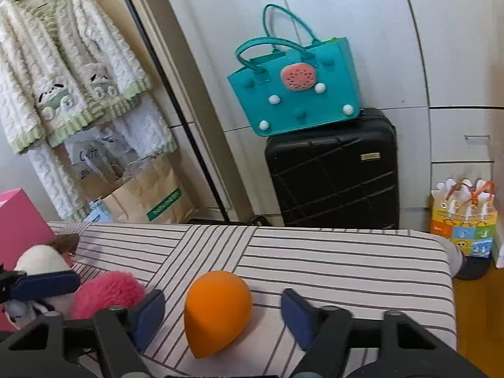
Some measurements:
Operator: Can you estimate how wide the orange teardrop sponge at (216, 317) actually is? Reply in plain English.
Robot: A grasp on the orange teardrop sponge at (216, 317) requires a jaw opening of about 3.7 centimeters.
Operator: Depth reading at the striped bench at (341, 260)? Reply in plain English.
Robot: Relative to the camera, the striped bench at (341, 260) sits at a depth of 17.9 centimeters.
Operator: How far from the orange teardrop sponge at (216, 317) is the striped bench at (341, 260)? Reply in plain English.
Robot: A string stretched from the striped bench at (341, 260) to the orange teardrop sponge at (216, 317) would measure 9.1 centimeters.
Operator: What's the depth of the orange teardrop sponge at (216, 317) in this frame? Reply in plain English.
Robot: Measured from the camera, the orange teardrop sponge at (216, 317) is 14.6 centimeters away.
